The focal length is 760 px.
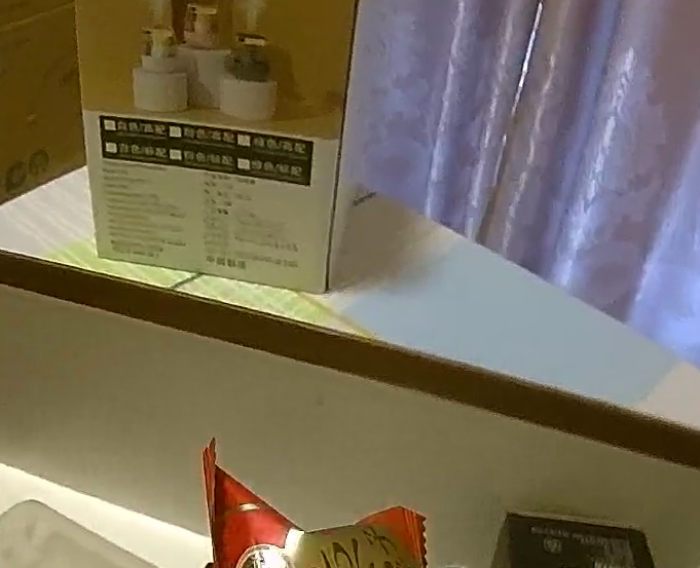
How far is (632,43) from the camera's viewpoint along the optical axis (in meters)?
1.125

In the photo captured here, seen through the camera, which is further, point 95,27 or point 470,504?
point 95,27

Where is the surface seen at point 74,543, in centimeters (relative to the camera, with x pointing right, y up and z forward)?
(-10.6, -9.7, 26.9)

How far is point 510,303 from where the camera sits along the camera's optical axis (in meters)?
0.422

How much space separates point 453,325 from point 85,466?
0.676ft

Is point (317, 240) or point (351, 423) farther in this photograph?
point (317, 240)

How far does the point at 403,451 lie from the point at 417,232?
0.261 m

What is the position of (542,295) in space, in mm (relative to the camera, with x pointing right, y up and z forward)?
(110, -5, 432)

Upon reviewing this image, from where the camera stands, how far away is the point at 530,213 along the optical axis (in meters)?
1.367

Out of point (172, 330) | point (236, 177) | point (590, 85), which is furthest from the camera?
point (590, 85)

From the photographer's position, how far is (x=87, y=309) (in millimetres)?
225

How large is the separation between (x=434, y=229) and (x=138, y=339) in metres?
0.276

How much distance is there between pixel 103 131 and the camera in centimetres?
37.1

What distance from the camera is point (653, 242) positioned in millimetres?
1290

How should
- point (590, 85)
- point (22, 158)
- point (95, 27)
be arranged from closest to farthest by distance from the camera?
point (95, 27) → point (22, 158) → point (590, 85)

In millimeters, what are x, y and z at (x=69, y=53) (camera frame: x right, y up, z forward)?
(-412, 355, 1064)

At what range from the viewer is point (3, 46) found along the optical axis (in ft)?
3.087

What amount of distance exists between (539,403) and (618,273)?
1.228 m

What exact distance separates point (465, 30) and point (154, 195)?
103.6cm

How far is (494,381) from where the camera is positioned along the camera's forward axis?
0.650ft

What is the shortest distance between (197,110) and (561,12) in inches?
37.76

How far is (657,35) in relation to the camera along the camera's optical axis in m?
1.104

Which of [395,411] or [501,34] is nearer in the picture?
[395,411]
